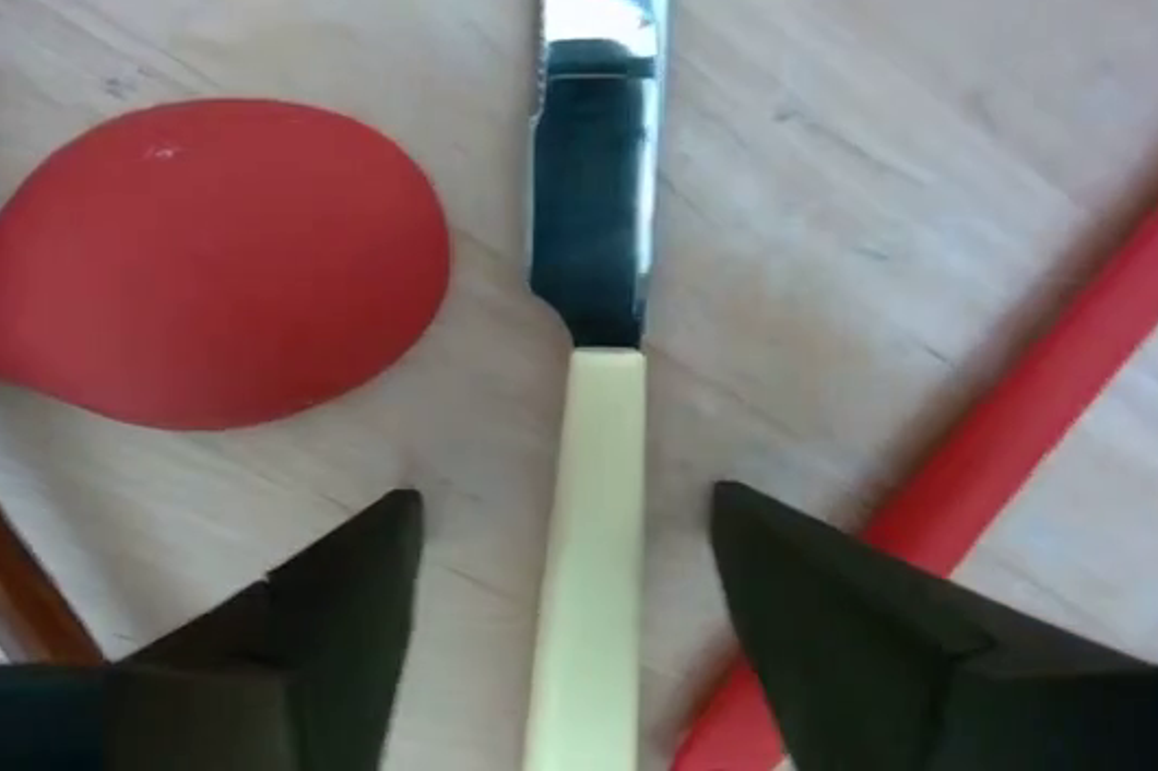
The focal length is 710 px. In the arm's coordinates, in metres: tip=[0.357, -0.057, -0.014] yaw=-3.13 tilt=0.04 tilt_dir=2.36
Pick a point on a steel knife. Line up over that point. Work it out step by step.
Steel knife: pixel (586, 400)
Spot straight below the gripper: (558, 507)
Gap right in the image ≈ 0.001 m
Gap up in the image ≈ 0.024 m
Image right, in the arm's axes = (cos(yaw), sin(yaw)) = (cos(-3.13), sin(-3.13)) = (-1.000, -0.012)
Image up, in the arm's axes = (-sin(yaw), cos(yaw)) = (0.012, -1.000)
Move = gap right × image right + gap up × image up = 0.001 × (-1.000, -0.012) + 0.024 × (0.012, -1.000) = (-0.001, -0.024) m
Target = tip + move = (0.357, -0.057) + (-0.001, -0.024) = (0.356, -0.081) m
Distance to move = √((-0.001)² + (-0.024)²) = 0.024 m
Already lined up (within 0.02 m)? 0.024 ≥ 0.02, so no
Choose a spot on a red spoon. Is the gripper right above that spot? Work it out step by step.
Red spoon: pixel (193, 263)
Spot straight below the gripper: (558, 507)
Gap right in the image ≈ -0.045 m
Gap up in the image ≈ 0.042 m
Image right, in the arm's axes = (cos(yaw), sin(yaw)) = (cos(-3.13), sin(-3.13)) = (-1.000, -0.012)
Image up, in the arm's axes = (-sin(yaw), cos(yaw)) = (0.012, -1.000)
Move = gap right × image right + gap up × image up = -0.045 × (-1.000, -0.012) + 0.042 × (0.012, -1.000) = (0.046, -0.041) m
Target = tip + move = (0.357, -0.057) + (0.046, -0.041) = (0.403, -0.098) m
Distance to move = √(0.046² + (-0.041)²) = 0.062 m
Lined up (within 0.02 m)? 0.062 ≥ 0.02, so no
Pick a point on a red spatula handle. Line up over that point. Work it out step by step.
Red spatula handle: pixel (1012, 422)
Spot straight below the gripper: (558, 507)
Gap right in the image ≈ 0.060 m
Gap up in the image ≈ 0.018 m
Image right, in the arm's axes = (cos(yaw), sin(yaw)) = (cos(-3.13), sin(-3.13)) = (-1.000, -0.012)
Image up, in the arm's axes = (-sin(yaw), cos(yaw)) = (0.012, -1.000)
Move = gap right × image right + gap up × image up = 0.060 × (-1.000, -0.012) + 0.018 × (0.012, -1.000) = (-0.060, -0.019) m
Target = tip + move = (0.357, -0.057) + (-0.060, -0.019) = (0.297, -0.076) m
Distance to move = √((-0.060)² + (-0.019)²) = 0.063 m
Already lined up (within 0.02 m)? 0.063 ≥ 0.02, so no
